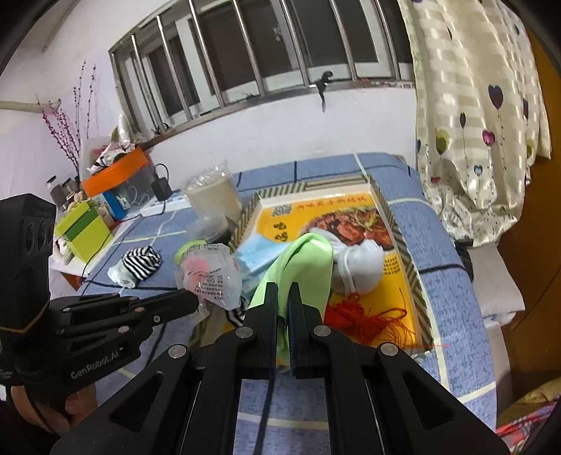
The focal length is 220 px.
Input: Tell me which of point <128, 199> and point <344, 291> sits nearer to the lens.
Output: Point <344, 291> sits closer.
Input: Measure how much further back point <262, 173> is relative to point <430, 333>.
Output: Something like 17.4 inches.
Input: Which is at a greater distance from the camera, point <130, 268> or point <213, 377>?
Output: I think point <130, 268>.
